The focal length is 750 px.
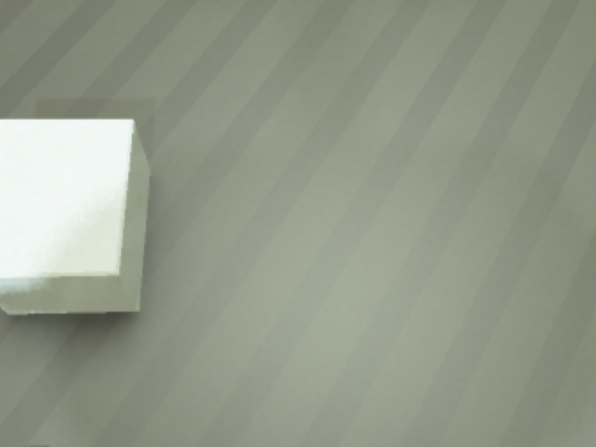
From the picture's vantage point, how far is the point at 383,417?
0.604 feet

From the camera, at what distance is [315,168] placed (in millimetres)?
211

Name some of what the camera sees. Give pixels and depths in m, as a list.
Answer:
- block (63, 218): 0.174 m

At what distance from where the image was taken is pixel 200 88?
0.221 metres

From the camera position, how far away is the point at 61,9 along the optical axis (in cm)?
23.2

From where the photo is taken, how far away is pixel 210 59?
0.740ft

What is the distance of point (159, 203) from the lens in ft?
0.676

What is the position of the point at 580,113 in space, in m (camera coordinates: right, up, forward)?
(0.085, 0.033, 0.220)

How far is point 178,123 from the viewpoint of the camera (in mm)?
216

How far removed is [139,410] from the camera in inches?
7.25
